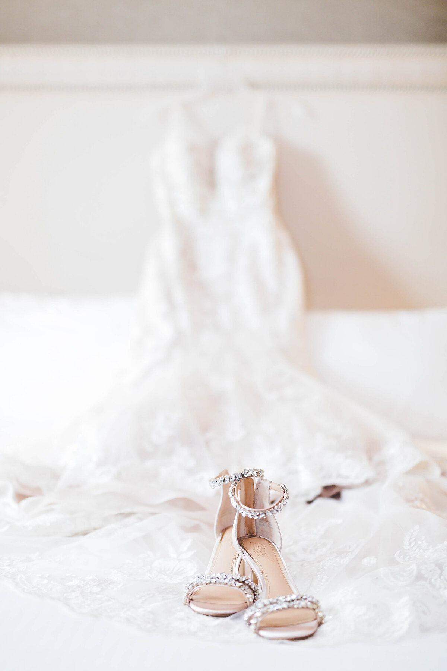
<question>Estimate the camera's range to the high heel sandal @ (269, 562). Answer in centimeters. Answer in JSON.</question>
<answer>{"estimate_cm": 75.1}</answer>
<question>Kindly provide the distance between the shoe insole @ (276, 587) and the high heel sandal @ (269, 562). Answer in centimeters. Answer in JSON.</question>
<answer>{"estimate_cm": 5.0}</answer>
<question>Please estimate how far pixel (25, 517) lies from the crystal embellished toe strap @ (281, 605). Answer in centimeters. Answer in JSON.</question>
<answer>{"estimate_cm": 41.7}</answer>
<question>I need to know which of the crystal embellished toe strap @ (281, 605) and pixel (173, 546) is farther from the camera. Answer in JSON.</question>
<answer>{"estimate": "pixel (173, 546)"}</answer>
<question>How far is pixel (172, 469) away from pixel (184, 498) in centimeters? Answer in JSON.</question>
<answer>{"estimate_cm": 10.5}</answer>
<question>Of the two, pixel (25, 517) and the shoe insole @ (276, 587), which is closest to the camera? Answer in JSON.</question>
<answer>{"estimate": "shoe insole @ (276, 587)"}</answer>
<question>Find the distance between pixel (184, 498) and the camera. Answer in centimeters. Answer in JSON.</question>
<answer>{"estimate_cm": 96.8}</answer>
